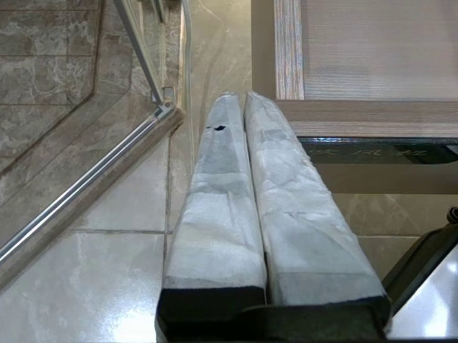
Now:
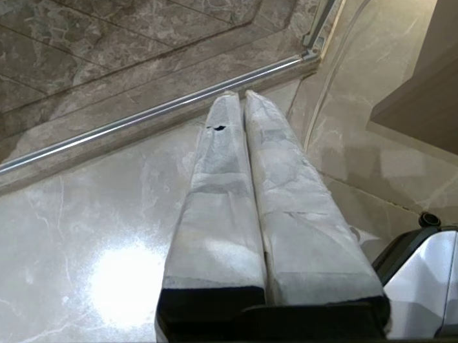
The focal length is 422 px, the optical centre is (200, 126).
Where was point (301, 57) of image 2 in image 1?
[155, 117]
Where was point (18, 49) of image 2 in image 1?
out of view
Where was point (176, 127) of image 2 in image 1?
[48, 246]
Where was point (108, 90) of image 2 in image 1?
out of view
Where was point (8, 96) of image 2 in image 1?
out of view
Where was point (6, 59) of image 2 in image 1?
out of view
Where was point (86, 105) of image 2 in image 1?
out of view
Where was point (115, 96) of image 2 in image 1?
out of view
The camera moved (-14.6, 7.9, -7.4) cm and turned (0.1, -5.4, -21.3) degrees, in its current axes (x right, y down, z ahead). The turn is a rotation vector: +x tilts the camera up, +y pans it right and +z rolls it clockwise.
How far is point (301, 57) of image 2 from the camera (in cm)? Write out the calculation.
In image 1: (155, 117)
Lens distortion: small
Without the rotation = (155, 117) rotated by (-0.1, 5.4, 21.3) degrees = (200, 109)
Disparity in x = 200 − 301 = -101 px
Pixels from centre = 200 − 200 = 0 px
Depth = (focal length × move right − pixels from centre × move ahead) ÷ disparity = (422 × (-14.6) − 0 × (-7.4)) ÷ (-101) = (-6161.2 − 0) ÷ (-101) = -6161.2 ÷ (-101) = 61.0 cm
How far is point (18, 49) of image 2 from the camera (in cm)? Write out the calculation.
In image 1: out of view, so can't triangulate
Estimated depth ≈ 63.5 cm
